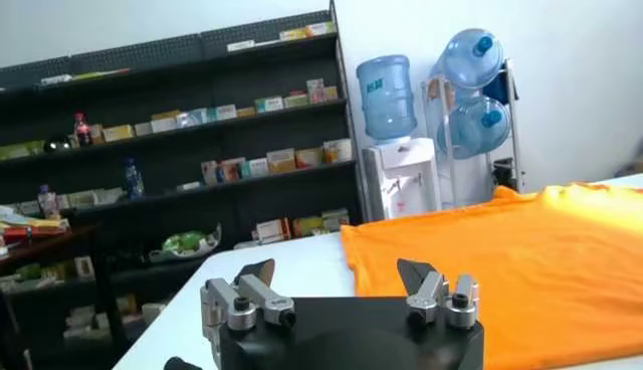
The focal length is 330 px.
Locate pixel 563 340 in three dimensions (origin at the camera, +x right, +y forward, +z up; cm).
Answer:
(19.6, 26.8, -12.5)

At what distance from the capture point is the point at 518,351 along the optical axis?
266 mm

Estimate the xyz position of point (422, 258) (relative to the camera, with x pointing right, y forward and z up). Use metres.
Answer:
(0.142, 0.478, -0.102)

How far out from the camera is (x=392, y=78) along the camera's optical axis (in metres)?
1.588

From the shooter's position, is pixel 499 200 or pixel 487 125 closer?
pixel 499 200

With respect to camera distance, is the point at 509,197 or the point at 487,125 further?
the point at 487,125

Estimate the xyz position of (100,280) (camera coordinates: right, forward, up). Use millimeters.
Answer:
(-1093, 1598, -448)

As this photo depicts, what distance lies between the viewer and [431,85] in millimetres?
1649

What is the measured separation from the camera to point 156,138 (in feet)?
5.611

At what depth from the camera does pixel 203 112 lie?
1687 mm

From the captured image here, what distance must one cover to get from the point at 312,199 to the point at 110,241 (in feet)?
4.014

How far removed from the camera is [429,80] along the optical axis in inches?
65.55

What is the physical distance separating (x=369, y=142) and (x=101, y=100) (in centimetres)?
150.9

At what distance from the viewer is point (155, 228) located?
193.4 centimetres

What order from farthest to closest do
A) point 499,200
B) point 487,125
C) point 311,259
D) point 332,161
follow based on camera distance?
point 332,161 > point 487,125 > point 499,200 > point 311,259

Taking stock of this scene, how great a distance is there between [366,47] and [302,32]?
16.86 inches

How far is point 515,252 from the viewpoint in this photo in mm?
442

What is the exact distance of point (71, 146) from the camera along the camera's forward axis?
1739 millimetres

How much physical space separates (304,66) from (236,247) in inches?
41.93

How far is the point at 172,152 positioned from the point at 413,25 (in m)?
1.557

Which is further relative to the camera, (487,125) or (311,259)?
(487,125)

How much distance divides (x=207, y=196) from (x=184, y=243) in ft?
1.027

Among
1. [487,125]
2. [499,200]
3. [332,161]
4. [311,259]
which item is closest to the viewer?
[311,259]
